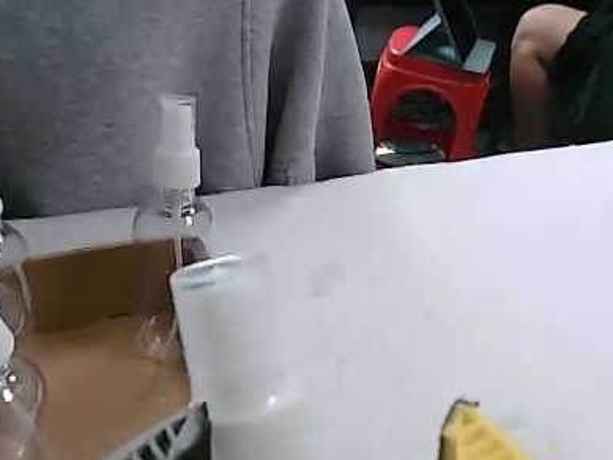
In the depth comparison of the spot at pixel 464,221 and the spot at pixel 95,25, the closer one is the spot at pixel 95,25.
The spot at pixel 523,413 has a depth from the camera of 419 mm.
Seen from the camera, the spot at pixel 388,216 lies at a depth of 565 mm.
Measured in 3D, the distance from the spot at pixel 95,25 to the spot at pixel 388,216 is 255 mm.
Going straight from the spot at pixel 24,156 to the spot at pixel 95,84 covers 75 mm.
